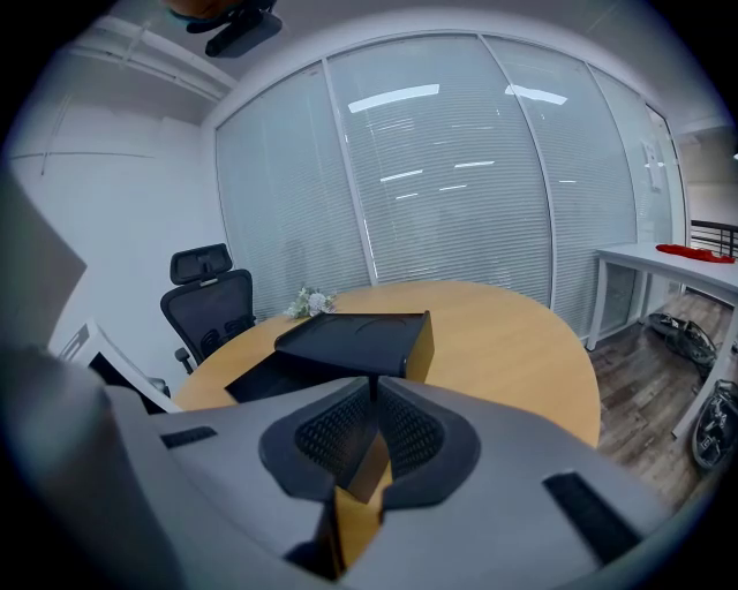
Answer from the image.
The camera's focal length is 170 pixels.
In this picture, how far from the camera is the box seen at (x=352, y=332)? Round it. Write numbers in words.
twenty-seven centimetres
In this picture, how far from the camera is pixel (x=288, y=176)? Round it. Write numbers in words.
eighty-six centimetres
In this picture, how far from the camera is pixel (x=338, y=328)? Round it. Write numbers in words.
twenty-nine centimetres
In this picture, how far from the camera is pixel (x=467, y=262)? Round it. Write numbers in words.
eighty-two centimetres
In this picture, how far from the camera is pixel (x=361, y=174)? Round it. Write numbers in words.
eighty centimetres
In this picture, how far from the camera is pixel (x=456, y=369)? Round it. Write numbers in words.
twenty-two centimetres
